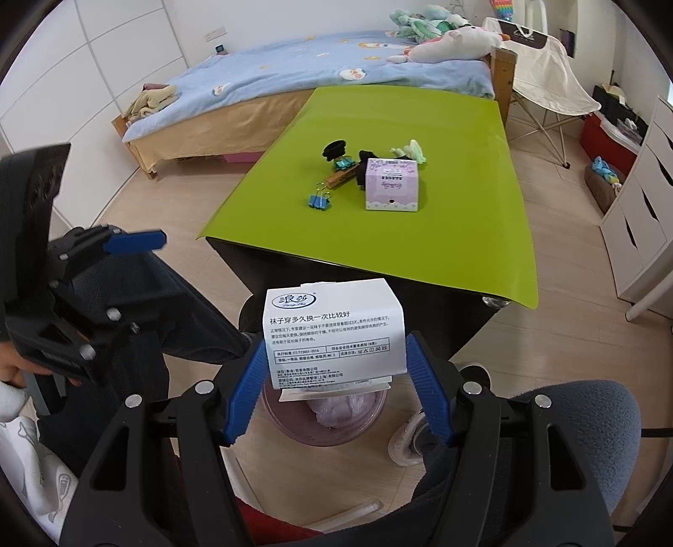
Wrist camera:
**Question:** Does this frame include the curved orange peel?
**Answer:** no

